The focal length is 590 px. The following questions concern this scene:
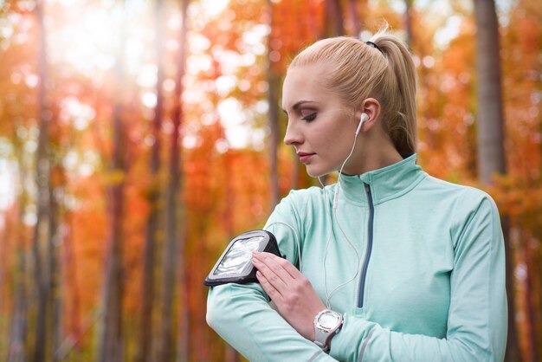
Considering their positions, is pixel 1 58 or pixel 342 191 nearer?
pixel 342 191

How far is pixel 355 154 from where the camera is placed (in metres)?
1.73

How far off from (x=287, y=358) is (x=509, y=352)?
6092 mm

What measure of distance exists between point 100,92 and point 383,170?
1307 cm

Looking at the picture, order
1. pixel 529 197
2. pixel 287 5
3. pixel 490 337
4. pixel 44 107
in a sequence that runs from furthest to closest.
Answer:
1. pixel 44 107
2. pixel 287 5
3. pixel 529 197
4. pixel 490 337

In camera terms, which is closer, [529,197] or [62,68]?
[529,197]

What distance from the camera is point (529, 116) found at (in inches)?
591

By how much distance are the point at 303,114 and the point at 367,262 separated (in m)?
0.46

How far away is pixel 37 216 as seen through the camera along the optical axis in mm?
13477

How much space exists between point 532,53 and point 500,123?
8385 millimetres

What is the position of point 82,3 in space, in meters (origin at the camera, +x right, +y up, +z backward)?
(-4.38, 4.12, -13.80)

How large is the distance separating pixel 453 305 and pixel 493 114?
5181 mm

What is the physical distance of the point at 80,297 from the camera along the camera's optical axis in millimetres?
31906

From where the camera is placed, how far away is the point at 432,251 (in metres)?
1.60

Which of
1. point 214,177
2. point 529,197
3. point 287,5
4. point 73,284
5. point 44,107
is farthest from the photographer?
point 73,284

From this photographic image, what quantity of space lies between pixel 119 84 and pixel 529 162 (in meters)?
11.2

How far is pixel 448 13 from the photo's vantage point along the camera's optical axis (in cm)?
1434

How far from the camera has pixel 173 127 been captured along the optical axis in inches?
486

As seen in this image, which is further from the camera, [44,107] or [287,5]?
[44,107]

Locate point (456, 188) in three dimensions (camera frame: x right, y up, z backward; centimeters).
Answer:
(53, -2, -169)

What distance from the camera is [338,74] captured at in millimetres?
1690

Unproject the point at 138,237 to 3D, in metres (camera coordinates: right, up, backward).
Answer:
(-4.51, -1.94, -20.25)

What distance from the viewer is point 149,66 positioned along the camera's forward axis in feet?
44.8
